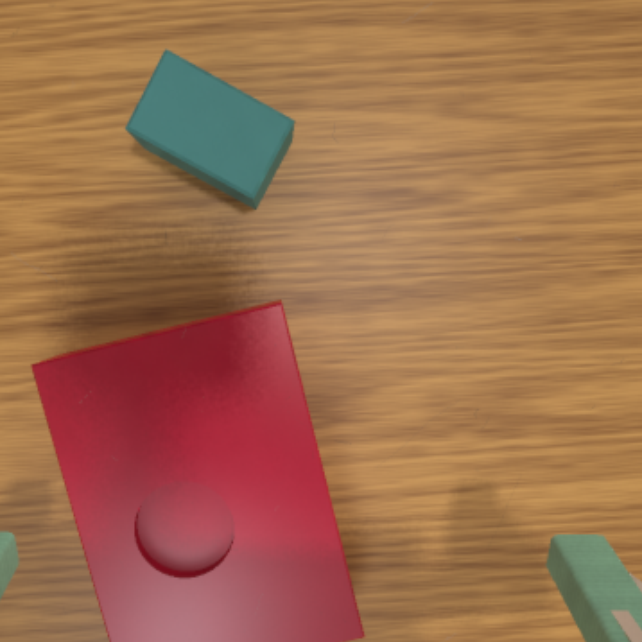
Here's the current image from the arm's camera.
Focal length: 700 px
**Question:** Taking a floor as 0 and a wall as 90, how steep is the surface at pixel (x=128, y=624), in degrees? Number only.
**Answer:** 0

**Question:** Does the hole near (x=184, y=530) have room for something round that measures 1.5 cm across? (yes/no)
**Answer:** yes

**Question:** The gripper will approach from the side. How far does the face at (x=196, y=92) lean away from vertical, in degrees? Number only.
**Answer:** 90

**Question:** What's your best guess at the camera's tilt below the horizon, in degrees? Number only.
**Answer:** 85

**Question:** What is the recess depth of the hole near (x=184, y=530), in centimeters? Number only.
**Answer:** 0.4

